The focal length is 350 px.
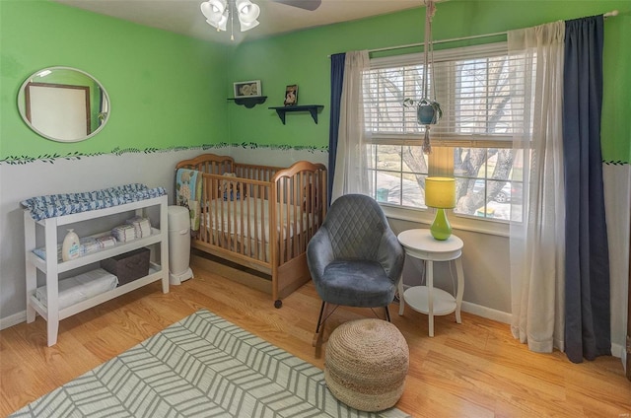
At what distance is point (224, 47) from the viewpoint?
12.5ft

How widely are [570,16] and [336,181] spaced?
6.12 feet

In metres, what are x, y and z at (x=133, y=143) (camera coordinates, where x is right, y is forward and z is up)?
(-1.61, 3.12, 0.58)

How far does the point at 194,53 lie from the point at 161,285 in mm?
2279

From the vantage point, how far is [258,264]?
9.62 ft

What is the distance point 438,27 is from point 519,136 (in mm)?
977

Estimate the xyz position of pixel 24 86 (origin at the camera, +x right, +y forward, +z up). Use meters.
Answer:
(-1.99, 2.42, 0.84)

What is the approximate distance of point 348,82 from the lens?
2.90m

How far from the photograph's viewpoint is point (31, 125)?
8.08 feet

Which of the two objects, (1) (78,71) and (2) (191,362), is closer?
(2) (191,362)

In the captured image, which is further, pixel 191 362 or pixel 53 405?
pixel 191 362

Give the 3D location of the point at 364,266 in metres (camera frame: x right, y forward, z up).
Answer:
(0.34, 2.46, -0.40)

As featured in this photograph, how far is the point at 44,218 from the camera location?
2176mm

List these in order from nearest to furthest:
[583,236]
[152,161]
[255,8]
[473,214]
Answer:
[255,8] → [583,236] → [473,214] → [152,161]

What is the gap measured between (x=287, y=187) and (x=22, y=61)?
2.01 meters

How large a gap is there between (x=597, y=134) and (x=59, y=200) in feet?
11.6

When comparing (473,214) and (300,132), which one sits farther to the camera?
(300,132)

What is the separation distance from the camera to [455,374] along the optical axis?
2.02 metres

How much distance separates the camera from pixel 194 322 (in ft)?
8.41

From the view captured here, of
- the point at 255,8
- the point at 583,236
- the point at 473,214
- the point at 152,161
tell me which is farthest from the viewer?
the point at 152,161

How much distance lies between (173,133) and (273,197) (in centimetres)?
144

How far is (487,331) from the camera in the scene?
244cm

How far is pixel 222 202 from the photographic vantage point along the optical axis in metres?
3.03
